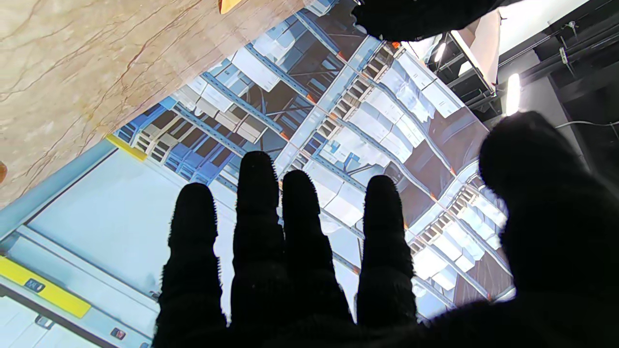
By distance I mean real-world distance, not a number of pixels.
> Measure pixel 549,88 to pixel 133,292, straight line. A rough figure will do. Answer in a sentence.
Measured point to point, pixel 549,88 and pixel 133,292 are 474 centimeters apart.
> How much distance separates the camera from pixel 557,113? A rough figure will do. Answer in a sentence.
Seen from the camera, pixel 557,113 lies at a depth of 331 centimeters.
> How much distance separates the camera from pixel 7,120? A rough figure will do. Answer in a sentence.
The z-distance from the camera to pixel 7,120 is 24 centimeters.
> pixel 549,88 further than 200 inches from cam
no
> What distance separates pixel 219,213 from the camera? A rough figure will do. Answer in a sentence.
Pixel 219,213 sits 46 centimeters from the camera.
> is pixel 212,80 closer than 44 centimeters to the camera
no
